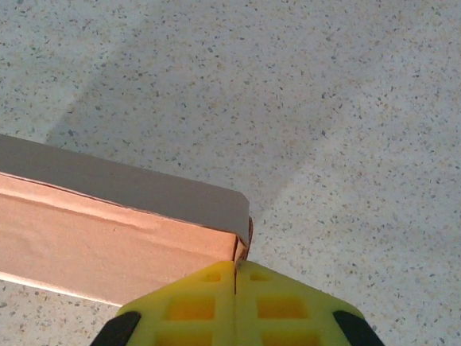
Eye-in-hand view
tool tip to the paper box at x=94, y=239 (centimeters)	6.0
